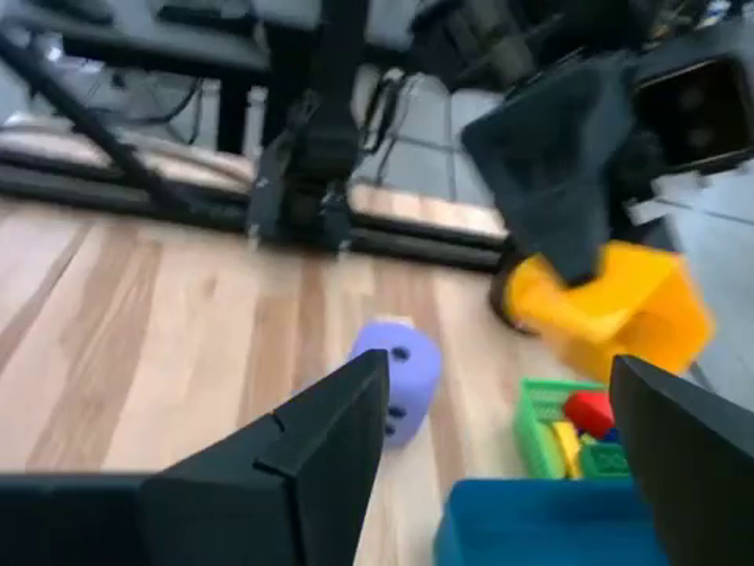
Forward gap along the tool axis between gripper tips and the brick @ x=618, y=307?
The forward offset of the brick @ x=618, y=307 from the gripper's fingertips along the gripper's axis is 1.0 in.
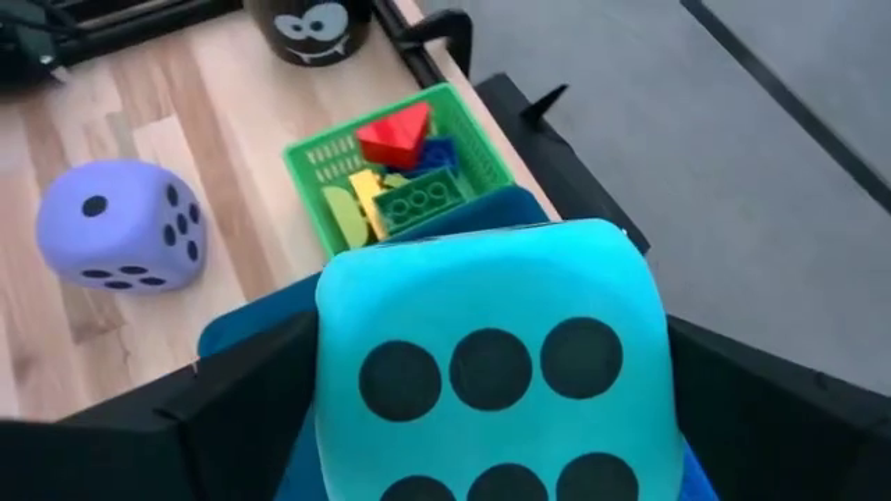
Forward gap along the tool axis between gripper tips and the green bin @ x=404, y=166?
The forward offset of the green bin from the gripper's fingertips along the gripper's axis is 11.2 in.
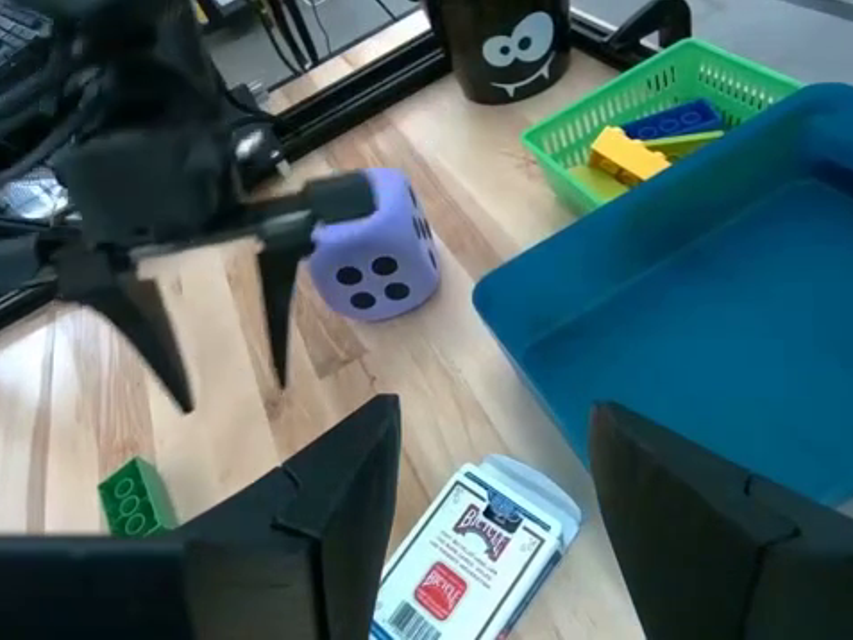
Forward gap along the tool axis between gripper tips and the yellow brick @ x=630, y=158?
The forward offset of the yellow brick @ x=630, y=158 from the gripper's fingertips along the gripper's axis is 11.8 in.
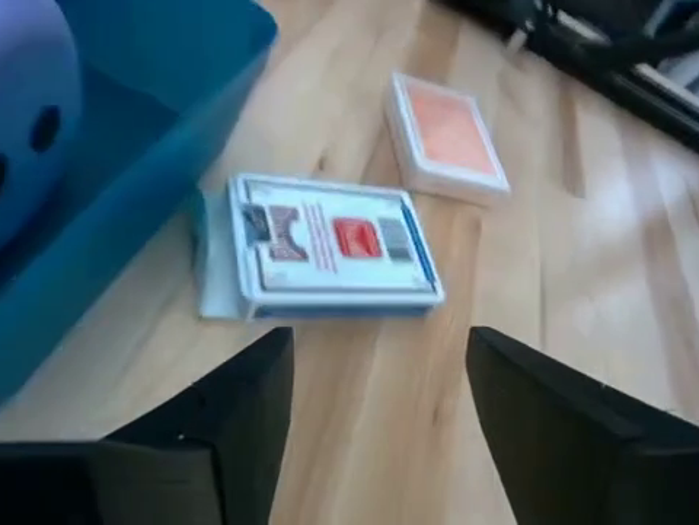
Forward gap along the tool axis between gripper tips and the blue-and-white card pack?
The forward offset of the blue-and-white card pack from the gripper's fingertips along the gripper's axis is 3.9 in.
